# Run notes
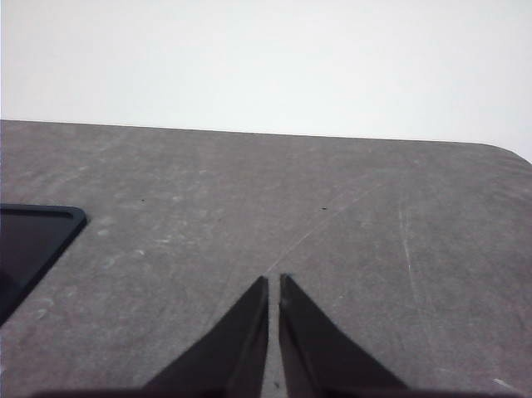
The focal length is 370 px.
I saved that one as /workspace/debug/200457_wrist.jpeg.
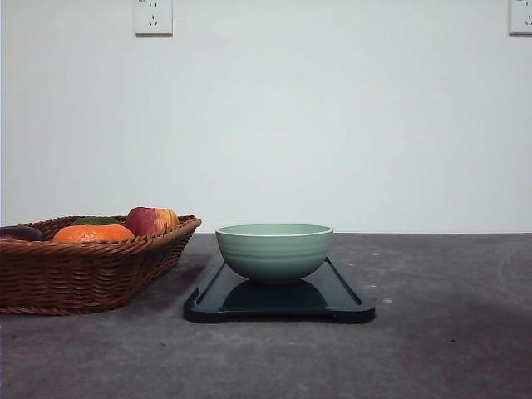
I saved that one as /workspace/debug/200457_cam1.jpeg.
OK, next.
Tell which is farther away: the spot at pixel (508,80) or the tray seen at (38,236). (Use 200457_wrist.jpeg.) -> The spot at pixel (508,80).
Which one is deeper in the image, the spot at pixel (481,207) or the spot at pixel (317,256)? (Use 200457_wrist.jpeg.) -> The spot at pixel (481,207).
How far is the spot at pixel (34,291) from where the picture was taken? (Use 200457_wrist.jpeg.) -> 0.317 metres.
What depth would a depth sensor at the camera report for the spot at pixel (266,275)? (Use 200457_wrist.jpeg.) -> 0.351 metres.
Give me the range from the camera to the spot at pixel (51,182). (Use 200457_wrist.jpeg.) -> 0.492 metres.
